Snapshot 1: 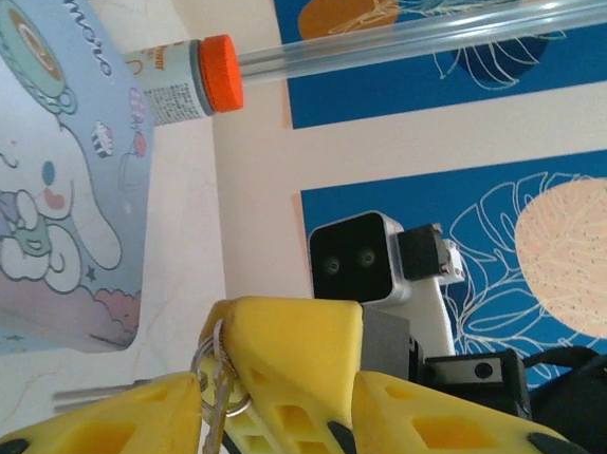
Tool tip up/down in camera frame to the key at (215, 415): Down
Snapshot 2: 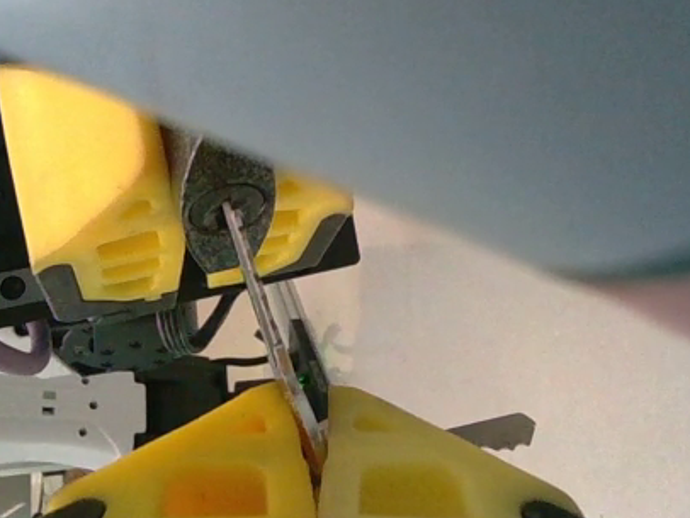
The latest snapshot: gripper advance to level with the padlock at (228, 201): 20 mm
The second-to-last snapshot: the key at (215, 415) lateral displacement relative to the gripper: 17 mm to the left
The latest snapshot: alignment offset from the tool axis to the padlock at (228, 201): 13 mm to the left / 25 mm up
